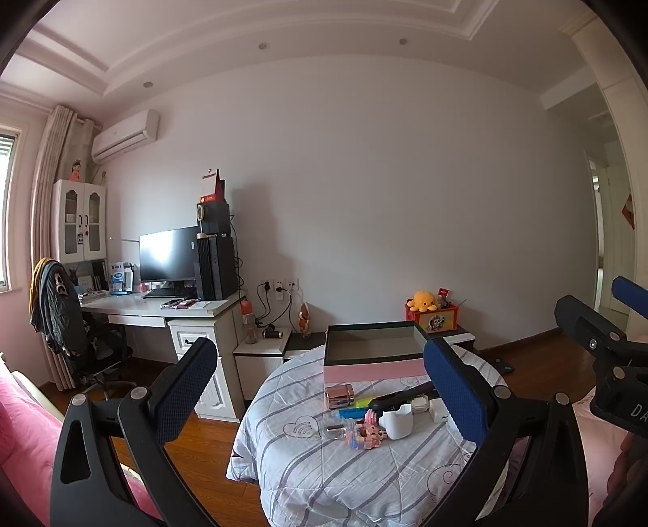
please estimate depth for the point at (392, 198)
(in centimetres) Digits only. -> 160.3
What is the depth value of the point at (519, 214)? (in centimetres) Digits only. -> 156.5
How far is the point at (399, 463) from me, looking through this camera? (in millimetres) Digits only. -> 265
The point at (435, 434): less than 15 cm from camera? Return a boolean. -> False
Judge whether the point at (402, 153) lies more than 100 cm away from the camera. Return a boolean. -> True
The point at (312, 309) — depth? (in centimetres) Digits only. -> 168.0
